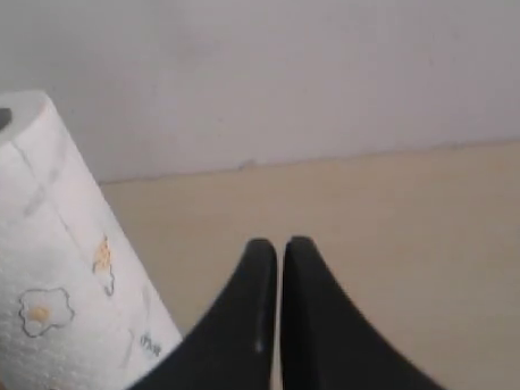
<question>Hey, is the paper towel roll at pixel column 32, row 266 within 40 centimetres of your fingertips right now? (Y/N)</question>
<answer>Y</answer>
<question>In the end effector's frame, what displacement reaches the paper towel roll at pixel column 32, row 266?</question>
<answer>10.1 centimetres to the left, 6.1 centimetres down, 9.6 centimetres forward</answer>
